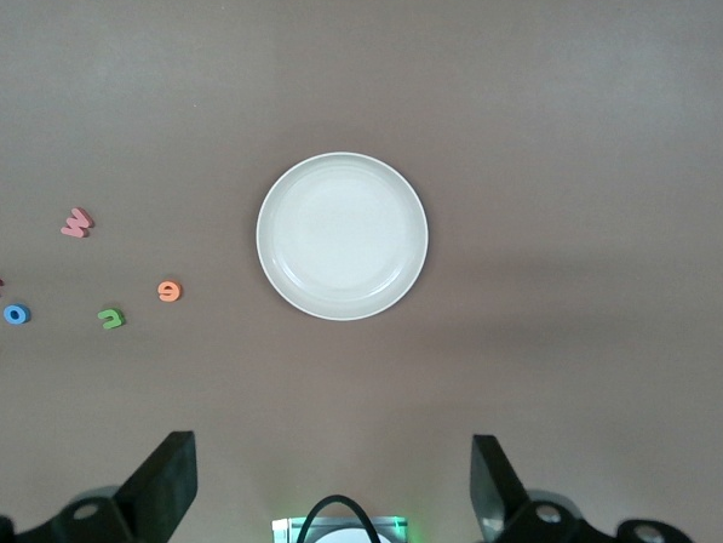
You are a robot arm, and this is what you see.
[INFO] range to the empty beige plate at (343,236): 56.4cm
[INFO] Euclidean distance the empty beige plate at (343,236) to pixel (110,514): 46.8cm
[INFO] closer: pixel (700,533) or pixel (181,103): Pixel (181,103)
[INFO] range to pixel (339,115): 53.2cm
